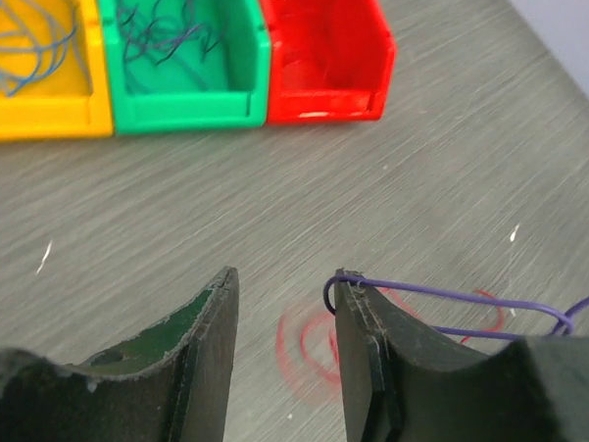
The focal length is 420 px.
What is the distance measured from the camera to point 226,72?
0.403 meters

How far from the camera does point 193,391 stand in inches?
2.87

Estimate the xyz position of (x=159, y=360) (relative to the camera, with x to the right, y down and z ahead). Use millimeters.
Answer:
(-22, 23, 70)

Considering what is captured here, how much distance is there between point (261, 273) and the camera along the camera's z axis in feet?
1.155

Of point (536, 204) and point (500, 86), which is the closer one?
point (536, 204)

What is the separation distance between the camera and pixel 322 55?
453 mm

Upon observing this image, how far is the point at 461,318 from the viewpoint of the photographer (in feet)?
1.308

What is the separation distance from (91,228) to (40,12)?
197 mm

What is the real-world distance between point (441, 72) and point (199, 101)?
31.6 centimetres

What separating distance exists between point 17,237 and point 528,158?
0.531 metres

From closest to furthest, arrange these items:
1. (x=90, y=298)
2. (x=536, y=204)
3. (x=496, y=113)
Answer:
(x=90, y=298), (x=536, y=204), (x=496, y=113)

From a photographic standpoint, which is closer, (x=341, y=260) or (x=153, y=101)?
(x=153, y=101)

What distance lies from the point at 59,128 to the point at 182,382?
0.298 meters

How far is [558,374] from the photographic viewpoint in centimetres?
3.3

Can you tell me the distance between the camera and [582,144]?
0.551 m

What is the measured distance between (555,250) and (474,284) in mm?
129

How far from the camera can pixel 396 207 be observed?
0.419 meters

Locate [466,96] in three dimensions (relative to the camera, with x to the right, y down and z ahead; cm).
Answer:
(20.8, -15.0, 50.8)

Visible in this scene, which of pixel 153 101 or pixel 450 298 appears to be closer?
pixel 153 101

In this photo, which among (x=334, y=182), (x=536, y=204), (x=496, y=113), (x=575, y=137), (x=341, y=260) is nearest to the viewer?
(x=341, y=260)

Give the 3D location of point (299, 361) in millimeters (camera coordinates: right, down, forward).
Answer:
(4, 112, 337)

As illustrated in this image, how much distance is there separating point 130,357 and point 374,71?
1.241ft

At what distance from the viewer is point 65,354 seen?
288 millimetres
